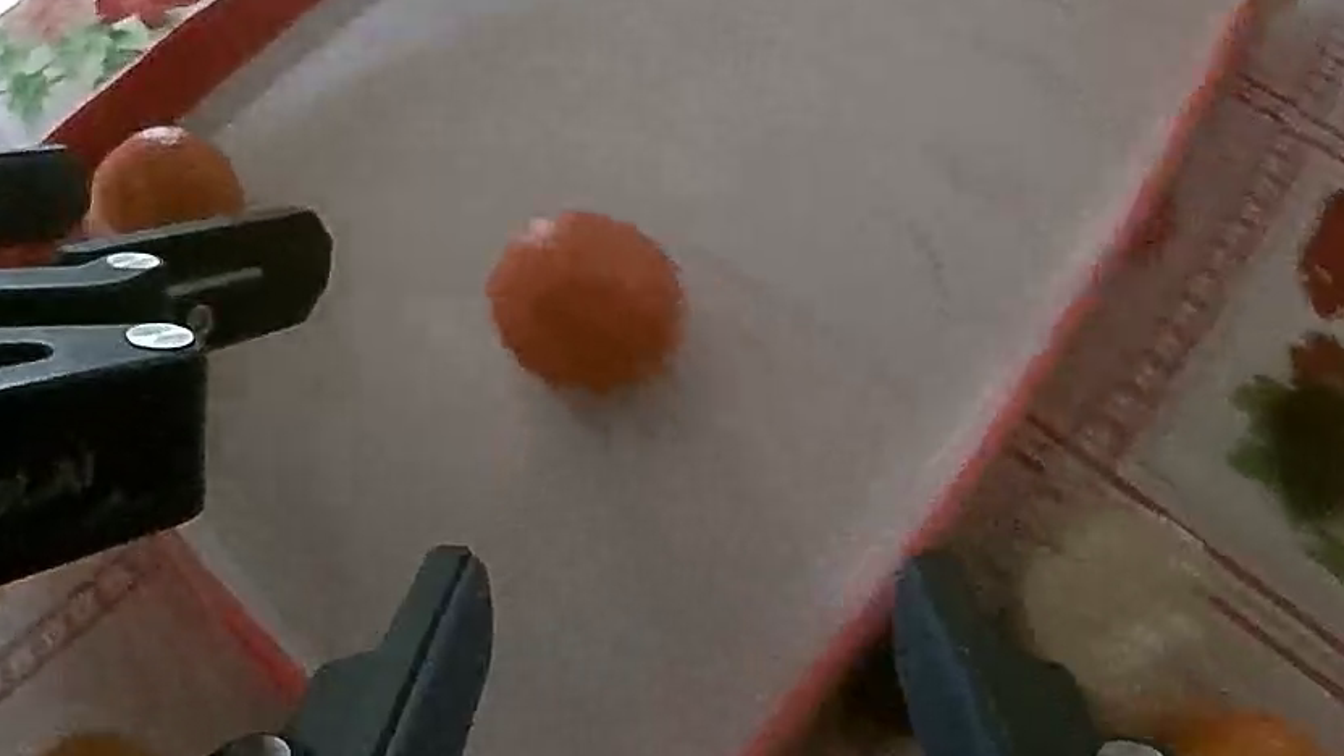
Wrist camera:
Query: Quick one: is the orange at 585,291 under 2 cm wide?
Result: Nope.
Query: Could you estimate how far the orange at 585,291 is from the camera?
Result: The depth is 16.5 cm.
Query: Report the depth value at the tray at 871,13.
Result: About 23.4 cm from the camera.
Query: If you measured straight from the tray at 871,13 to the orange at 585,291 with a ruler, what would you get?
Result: That's roughly 11.6 cm.
